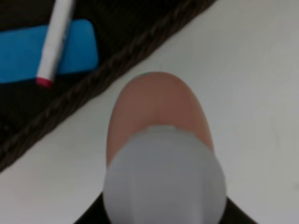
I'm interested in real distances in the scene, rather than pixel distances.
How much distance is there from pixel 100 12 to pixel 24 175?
0.187 meters

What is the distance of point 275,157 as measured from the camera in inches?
11.39

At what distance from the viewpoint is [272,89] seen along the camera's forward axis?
0.286 metres

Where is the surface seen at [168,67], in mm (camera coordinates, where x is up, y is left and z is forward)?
(46, -17, 288)

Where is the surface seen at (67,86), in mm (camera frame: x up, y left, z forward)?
(27, 86, 289)

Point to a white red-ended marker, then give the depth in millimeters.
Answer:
(56,42), 263 millimeters

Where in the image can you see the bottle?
[158,112]

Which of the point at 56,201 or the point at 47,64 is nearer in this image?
the point at 47,64

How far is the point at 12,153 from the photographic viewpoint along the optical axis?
0.773 feet

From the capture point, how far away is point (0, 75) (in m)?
0.275

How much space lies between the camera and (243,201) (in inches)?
11.53

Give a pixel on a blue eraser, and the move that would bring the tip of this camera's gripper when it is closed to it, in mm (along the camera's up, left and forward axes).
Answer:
(80, 56), offset (85, 73, 150)

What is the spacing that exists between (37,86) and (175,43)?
5.79 inches

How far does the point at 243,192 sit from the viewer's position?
29.3 cm

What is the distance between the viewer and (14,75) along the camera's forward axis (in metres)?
0.275

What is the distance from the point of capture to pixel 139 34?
11.37 inches

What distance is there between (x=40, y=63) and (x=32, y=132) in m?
0.078

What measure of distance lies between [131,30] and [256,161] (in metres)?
0.184
